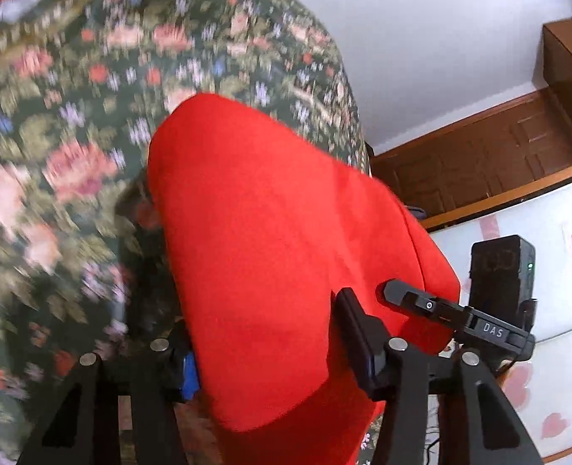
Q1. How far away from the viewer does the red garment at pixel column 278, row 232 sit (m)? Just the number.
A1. 0.106

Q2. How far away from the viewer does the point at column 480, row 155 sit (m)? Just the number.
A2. 1.577

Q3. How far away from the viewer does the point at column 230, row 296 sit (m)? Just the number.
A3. 0.093

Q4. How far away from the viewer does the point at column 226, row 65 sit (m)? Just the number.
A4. 0.259

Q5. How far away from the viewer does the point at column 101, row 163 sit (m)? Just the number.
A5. 0.168

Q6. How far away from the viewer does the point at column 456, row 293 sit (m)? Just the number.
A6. 0.175

